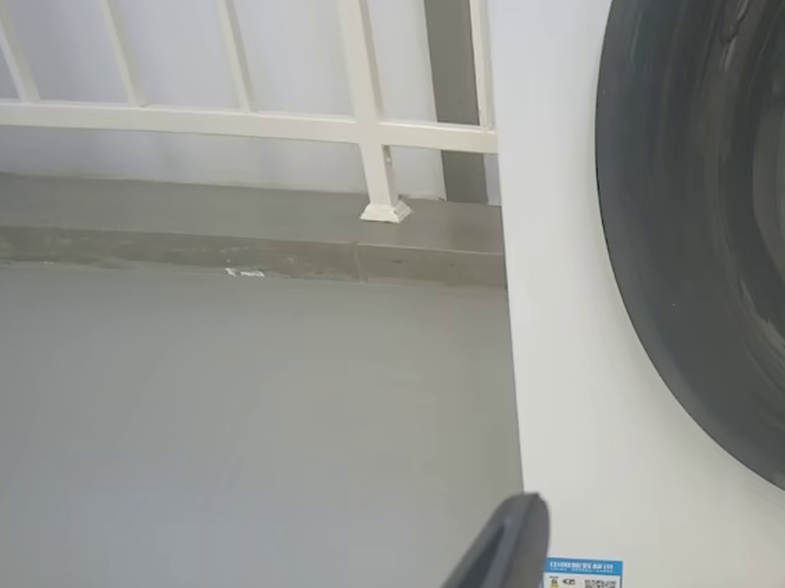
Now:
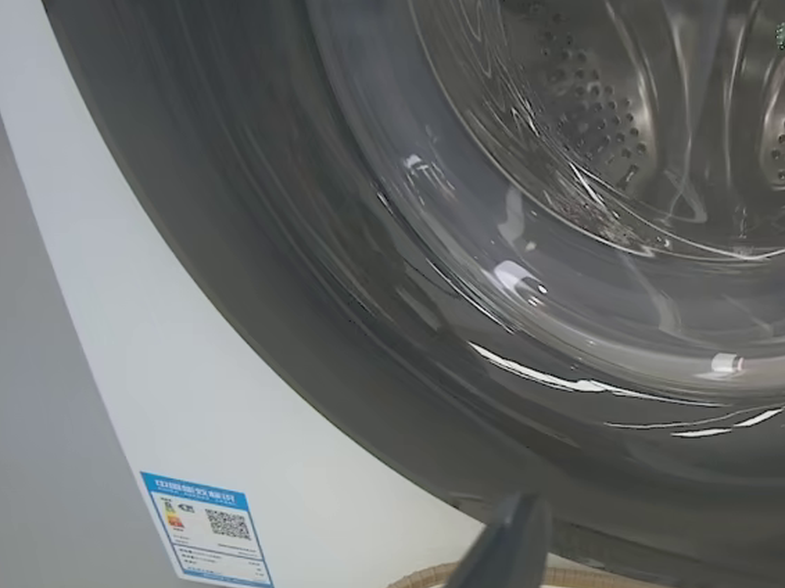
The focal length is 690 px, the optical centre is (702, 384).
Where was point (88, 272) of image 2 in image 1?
[545, 401]
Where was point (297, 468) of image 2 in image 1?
[671, 531]
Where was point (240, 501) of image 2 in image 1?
[617, 568]
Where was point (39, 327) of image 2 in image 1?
[311, 458]
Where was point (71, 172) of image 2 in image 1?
[555, 330]
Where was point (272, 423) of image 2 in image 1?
[661, 498]
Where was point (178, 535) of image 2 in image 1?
out of view
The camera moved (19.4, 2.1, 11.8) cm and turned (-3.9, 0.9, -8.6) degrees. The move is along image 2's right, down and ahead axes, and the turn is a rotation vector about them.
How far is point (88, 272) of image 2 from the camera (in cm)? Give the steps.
Match in image 1: (545, 401)
Lens distortion: too large to triangulate
Depth by eye ≈ 32.8 cm
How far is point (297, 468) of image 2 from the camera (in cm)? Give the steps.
Match in image 1: (671, 531)
Lens distortion: small
With the camera's turn undone = (671, 531) rotated by (3.9, -0.9, 8.6) degrees = (643, 476)
Disparity in x = 643 − 297 = 346 px
Pixels from centre = 643 − 702 = -59 px
Depth = (focal length × move right − pixels from centre × move ahead) / disparity = (690 × 19.4 − (-59) × 11.8) / 346 = (13386 − (-696.2)) / 346 = 14082.2 / 346 = 40.7 cm
